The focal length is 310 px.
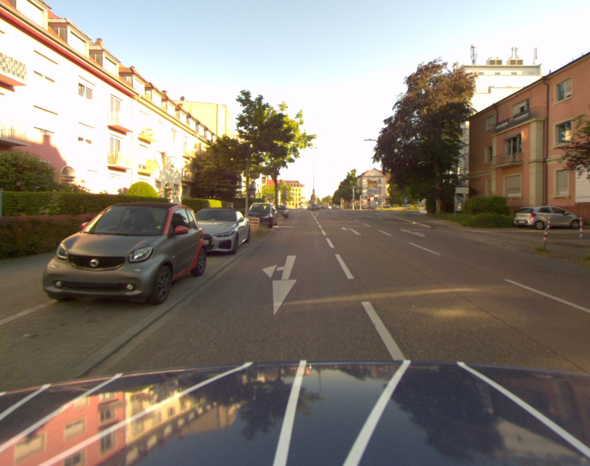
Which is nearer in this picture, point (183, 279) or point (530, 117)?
point (183, 279)

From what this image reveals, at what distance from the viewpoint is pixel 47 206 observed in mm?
11862

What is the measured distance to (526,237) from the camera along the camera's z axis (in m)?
15.6

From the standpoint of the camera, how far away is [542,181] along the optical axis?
2304 centimetres

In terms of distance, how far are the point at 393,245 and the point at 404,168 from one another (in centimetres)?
2238

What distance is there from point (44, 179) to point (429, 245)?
666 inches

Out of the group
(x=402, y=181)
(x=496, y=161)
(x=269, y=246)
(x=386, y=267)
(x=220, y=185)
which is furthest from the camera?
(x=220, y=185)

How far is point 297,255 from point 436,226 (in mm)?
16448

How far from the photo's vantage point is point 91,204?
38.7 ft

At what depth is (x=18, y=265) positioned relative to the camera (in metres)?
7.86

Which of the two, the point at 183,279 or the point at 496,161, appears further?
the point at 496,161

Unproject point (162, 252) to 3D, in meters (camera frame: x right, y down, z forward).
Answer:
(-2.13, 0.30, 5.05)

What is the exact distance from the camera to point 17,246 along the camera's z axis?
25.5ft

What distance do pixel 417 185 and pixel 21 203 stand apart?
39.5 m

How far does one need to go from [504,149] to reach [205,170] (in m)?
31.0

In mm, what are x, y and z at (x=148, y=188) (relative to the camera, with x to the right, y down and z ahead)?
(-11199, -3469, 23763)

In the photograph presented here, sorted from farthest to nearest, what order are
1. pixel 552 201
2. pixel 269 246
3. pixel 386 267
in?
pixel 552 201 → pixel 269 246 → pixel 386 267

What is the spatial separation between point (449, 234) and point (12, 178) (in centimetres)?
2160

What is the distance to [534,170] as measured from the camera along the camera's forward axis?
911 inches

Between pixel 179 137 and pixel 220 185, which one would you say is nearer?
pixel 179 137

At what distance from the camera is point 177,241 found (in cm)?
525

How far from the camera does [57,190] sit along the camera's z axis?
1400cm

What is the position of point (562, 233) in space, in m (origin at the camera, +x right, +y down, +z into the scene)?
(15.72, -0.01, 17.62)
